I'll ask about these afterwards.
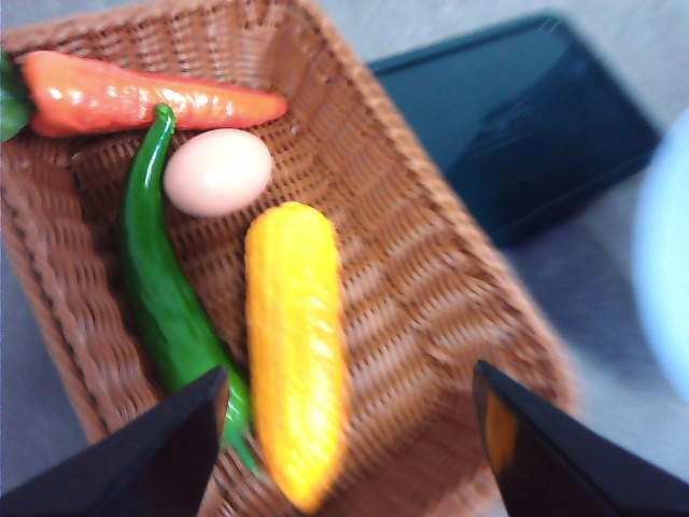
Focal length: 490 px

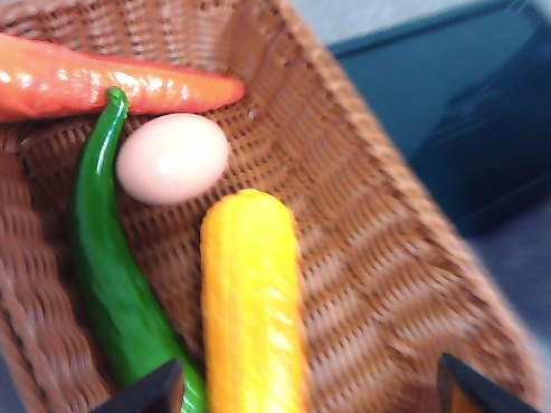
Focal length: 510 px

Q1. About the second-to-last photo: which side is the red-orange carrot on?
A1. left

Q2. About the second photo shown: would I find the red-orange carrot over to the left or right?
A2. left

